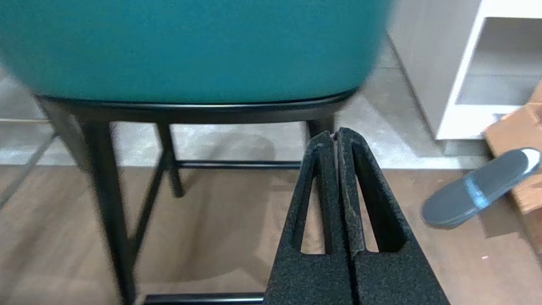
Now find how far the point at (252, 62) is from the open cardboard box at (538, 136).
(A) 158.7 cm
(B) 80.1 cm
B
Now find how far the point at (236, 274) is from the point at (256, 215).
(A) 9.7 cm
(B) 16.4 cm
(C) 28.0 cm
B
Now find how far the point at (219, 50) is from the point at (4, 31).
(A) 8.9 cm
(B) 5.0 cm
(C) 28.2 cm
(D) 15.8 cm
D
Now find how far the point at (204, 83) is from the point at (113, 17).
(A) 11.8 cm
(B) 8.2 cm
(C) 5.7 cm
B
